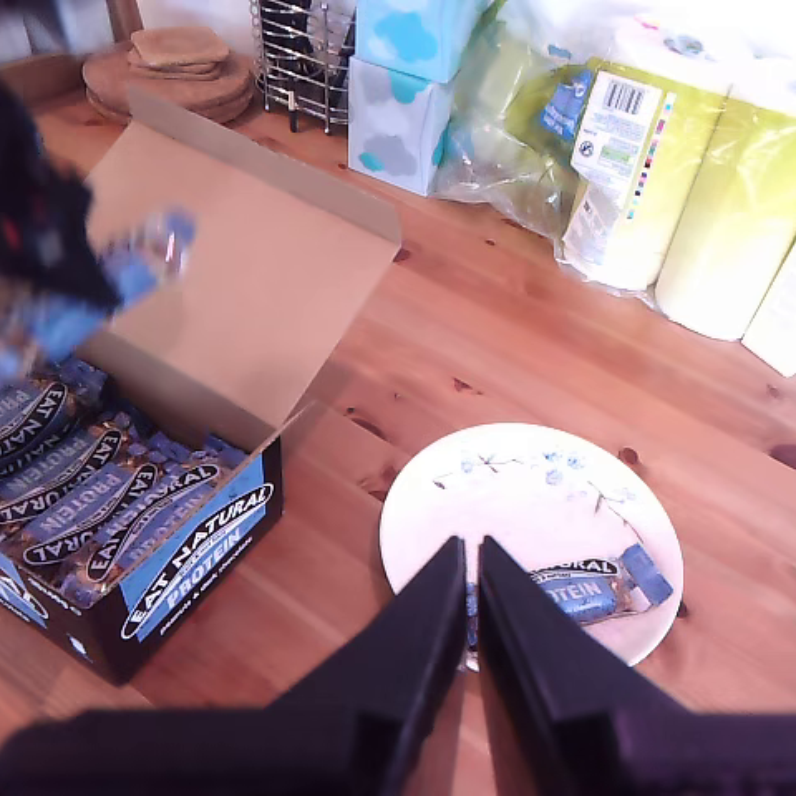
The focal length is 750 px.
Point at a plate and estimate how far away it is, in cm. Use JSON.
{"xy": [556, 498], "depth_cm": 53.4}
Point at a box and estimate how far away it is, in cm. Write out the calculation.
Position in the image: (398, 111)
Edge pixels: (350, 115), (442, 142)
Size in pixels = sqrt((442 - 350)^2 + (142 - 115)^2) = 96 px
Physical size: about 10.2 cm
Depth = focal length * physical size / size in pixels = 750 * 10.2 / 96 = 79.7 cm
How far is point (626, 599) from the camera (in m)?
0.470
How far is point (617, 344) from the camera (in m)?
0.685
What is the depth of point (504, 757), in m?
0.101
